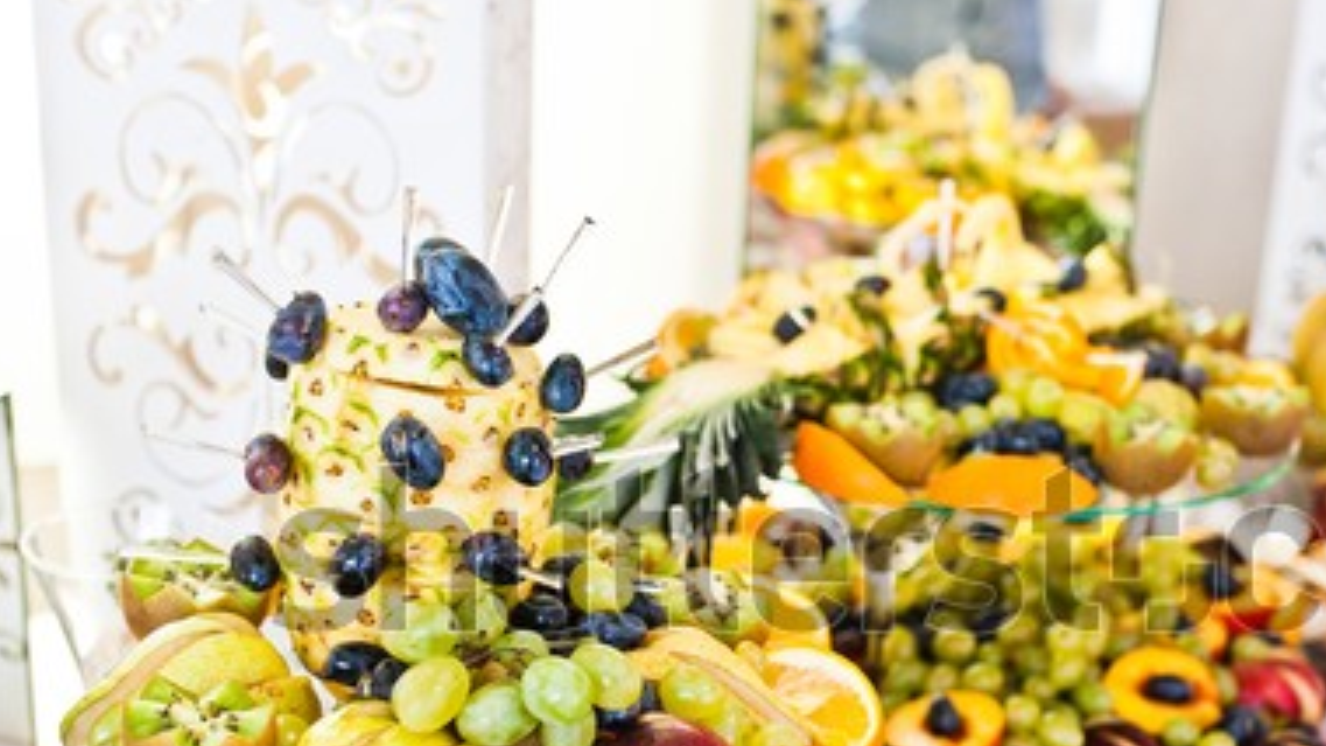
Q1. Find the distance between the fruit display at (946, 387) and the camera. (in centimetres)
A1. around 140.6cm

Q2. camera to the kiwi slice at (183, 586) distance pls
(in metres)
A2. around 1.094m

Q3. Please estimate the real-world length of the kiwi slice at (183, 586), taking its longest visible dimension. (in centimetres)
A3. around 6.1cm

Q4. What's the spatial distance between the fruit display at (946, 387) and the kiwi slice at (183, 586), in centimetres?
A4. around 45.0cm

